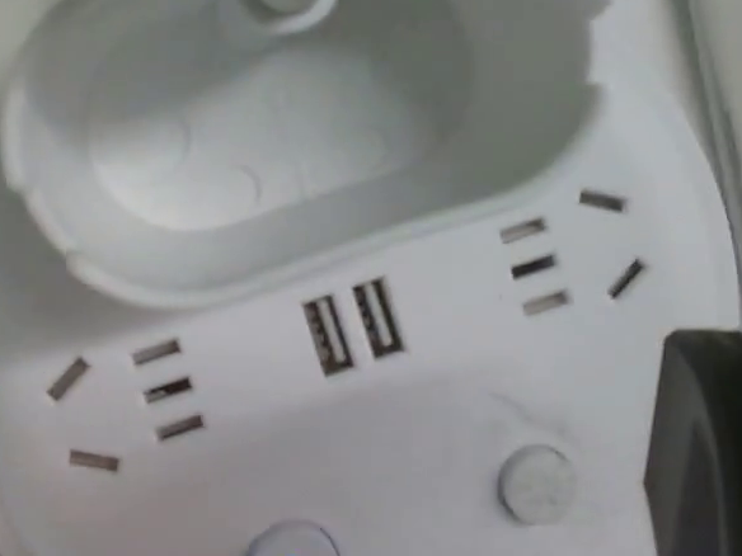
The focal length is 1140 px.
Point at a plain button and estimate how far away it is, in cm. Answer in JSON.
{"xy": [535, 480], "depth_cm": 19.1}
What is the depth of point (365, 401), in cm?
18.7
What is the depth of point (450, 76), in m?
0.188
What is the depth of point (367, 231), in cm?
18.3
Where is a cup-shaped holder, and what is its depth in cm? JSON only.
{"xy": [286, 100], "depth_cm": 18.6}
